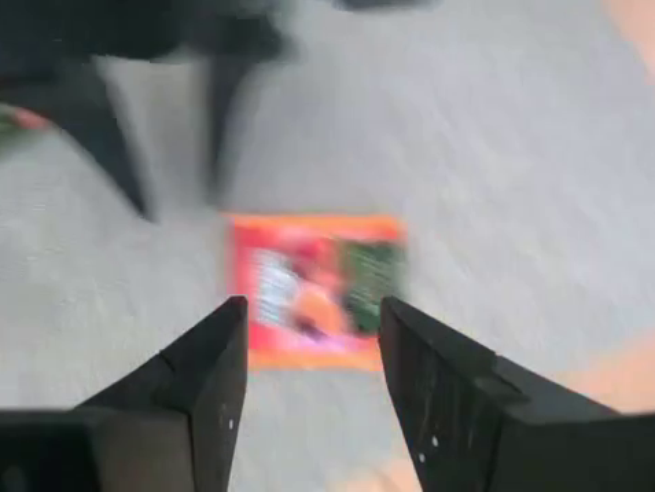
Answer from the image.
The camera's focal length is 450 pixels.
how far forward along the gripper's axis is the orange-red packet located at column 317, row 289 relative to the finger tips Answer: 8.3 centimeters
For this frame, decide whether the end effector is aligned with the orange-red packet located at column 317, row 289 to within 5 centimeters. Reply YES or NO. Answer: YES
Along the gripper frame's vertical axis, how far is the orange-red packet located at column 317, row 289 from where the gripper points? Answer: 3.2 centimeters down
